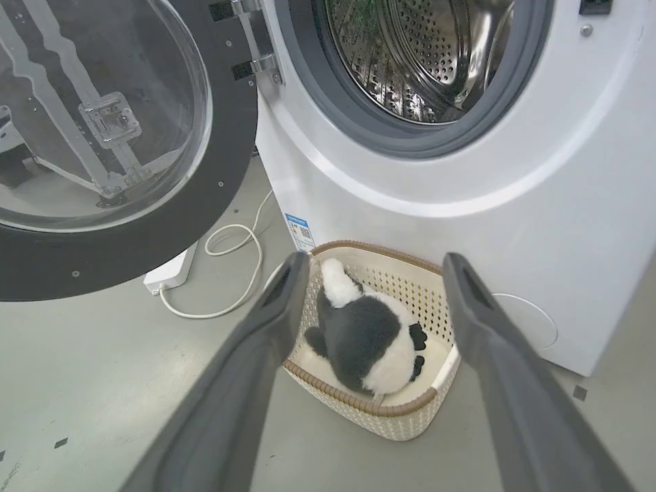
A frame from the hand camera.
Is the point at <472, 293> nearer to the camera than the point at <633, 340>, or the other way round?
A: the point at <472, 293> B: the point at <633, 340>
A
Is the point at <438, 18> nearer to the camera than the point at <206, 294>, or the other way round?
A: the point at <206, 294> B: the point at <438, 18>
B
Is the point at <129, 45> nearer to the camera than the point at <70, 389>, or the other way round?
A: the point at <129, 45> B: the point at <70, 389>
A
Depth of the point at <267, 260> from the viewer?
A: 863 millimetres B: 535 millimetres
A
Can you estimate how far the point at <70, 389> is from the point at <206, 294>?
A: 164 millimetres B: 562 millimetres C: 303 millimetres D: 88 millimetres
C
